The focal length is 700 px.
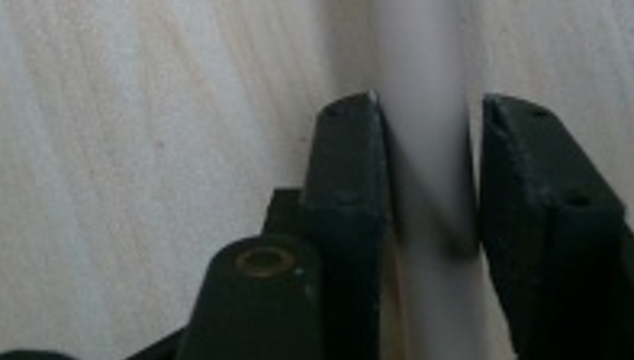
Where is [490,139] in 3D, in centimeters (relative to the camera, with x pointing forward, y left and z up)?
(8.9, -2.2, 0.5)

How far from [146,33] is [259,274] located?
5.9 centimetres

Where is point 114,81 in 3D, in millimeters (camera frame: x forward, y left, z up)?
(116, 33, 16)

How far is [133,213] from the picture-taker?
0.395 ft

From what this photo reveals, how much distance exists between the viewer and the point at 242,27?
0.114m

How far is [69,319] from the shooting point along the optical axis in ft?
0.408

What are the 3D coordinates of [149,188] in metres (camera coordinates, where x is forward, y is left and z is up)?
(0.120, 0.028, -0.001)

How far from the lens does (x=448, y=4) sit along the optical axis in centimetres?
8.6

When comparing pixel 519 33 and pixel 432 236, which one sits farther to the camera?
pixel 519 33

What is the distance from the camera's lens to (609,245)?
7.3 centimetres

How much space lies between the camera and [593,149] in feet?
0.386

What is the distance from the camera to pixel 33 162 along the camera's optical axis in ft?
0.390

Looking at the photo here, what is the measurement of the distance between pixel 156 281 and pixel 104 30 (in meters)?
0.043

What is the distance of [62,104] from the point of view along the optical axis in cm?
11.7

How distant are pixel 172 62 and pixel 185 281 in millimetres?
37

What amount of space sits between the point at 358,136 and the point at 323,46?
0.034 metres

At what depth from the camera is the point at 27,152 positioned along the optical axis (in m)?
0.119

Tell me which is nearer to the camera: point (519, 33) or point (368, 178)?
point (368, 178)

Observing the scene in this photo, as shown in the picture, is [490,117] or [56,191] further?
[56,191]

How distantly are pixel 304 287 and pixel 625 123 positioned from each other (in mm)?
75

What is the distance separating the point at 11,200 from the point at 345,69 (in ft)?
0.195
